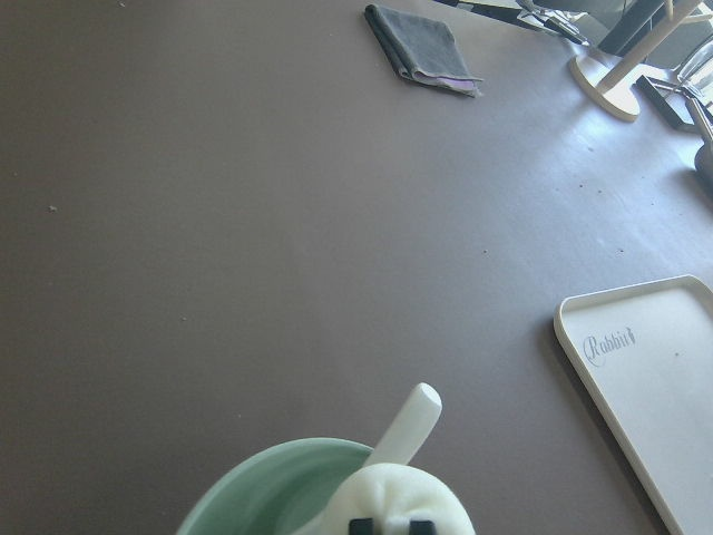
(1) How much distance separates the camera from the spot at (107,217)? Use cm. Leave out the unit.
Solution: 30
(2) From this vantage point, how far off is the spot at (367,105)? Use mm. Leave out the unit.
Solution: 500
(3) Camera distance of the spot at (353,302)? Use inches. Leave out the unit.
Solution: 14
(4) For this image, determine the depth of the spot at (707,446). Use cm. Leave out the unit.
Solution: 45
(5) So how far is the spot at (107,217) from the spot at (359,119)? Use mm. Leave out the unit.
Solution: 256
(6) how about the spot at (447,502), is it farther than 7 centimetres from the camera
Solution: Yep.
